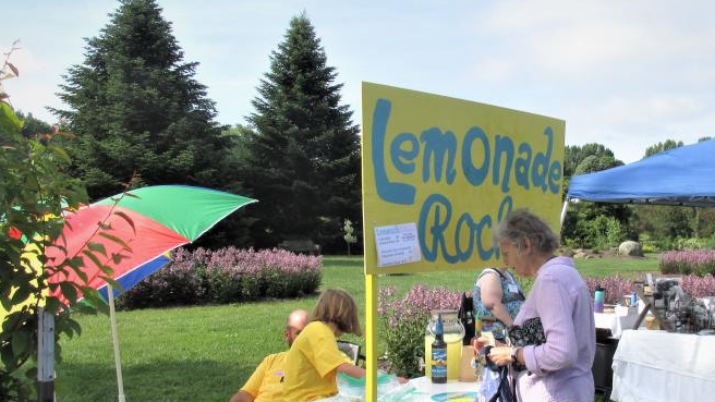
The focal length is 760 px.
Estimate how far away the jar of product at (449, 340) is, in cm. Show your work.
Edges: (446, 310), (446, 381)
Real size ≈ 37.7 cm
Size in pixels = 381 - 310 = 71 px
Depth = focal length × real size / size in pixels = 760 × 37.7 / 71 = 403.5 cm
